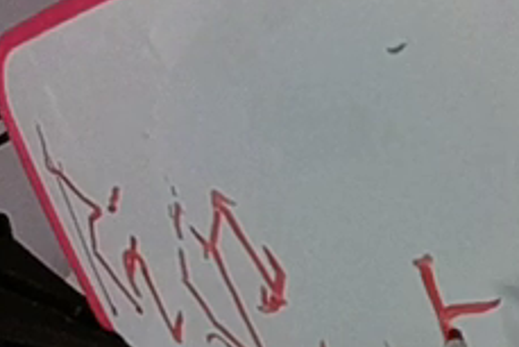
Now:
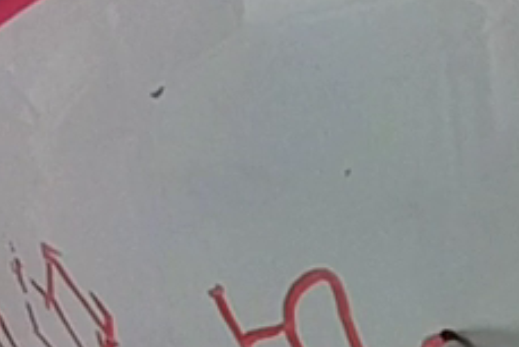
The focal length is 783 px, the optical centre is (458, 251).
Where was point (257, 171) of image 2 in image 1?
[499, 134]
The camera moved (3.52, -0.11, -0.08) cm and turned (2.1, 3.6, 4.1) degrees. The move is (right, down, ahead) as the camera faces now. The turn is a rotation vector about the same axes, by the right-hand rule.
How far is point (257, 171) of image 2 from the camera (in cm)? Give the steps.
Match in image 1: (499, 134)
Lens distortion: too large to triangulate
Depth ~ 14.4 cm
